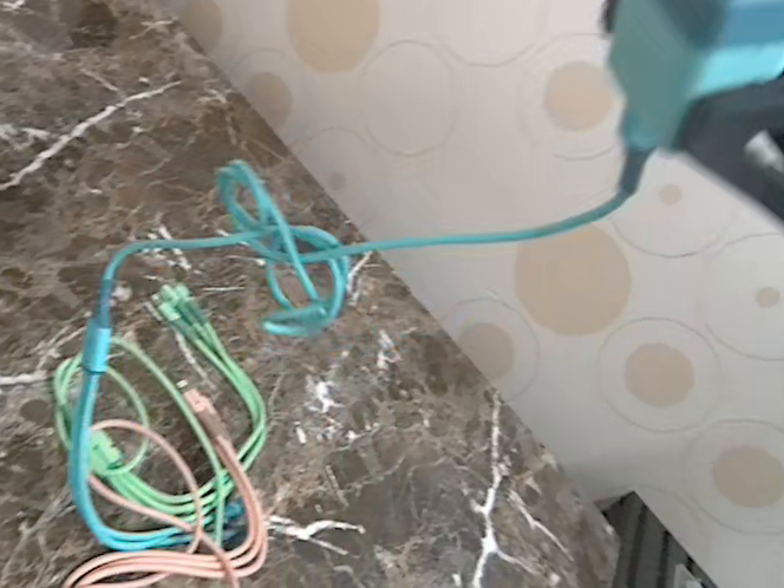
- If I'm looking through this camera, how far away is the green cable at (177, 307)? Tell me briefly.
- It's roughly 52.4 cm from the lens.
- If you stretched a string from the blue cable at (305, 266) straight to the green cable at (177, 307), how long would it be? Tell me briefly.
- I'd say 16.0 cm.
